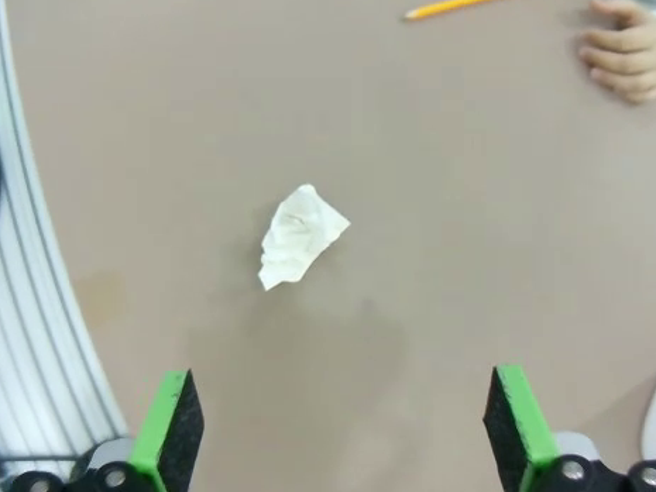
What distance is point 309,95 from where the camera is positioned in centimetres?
40.5

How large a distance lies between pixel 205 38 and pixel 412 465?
393mm

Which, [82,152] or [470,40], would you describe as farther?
[470,40]

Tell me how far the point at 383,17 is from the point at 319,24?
57mm

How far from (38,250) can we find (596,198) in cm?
57.6

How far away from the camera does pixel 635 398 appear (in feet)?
1.335

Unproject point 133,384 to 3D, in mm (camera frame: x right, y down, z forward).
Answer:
(-152, 108, 371)

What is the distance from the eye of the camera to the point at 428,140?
1.345 ft

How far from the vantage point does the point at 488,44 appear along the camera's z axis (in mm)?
425

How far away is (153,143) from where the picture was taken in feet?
1.282

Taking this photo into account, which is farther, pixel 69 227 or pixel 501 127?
pixel 501 127

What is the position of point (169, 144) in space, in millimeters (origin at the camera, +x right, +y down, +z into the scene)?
(-127, -80, 392)

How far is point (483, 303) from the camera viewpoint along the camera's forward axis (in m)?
0.401

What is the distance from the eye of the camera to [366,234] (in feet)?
1.306

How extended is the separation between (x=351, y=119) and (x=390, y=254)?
0.114 meters

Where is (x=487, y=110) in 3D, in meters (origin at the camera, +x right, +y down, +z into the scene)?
(0.137, -0.117, 0.418)

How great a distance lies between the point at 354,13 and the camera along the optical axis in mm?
416

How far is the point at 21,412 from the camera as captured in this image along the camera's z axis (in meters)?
0.490

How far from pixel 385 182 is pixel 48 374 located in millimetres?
416

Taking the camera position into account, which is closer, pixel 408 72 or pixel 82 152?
pixel 82 152

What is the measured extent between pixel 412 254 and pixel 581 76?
0.246 m
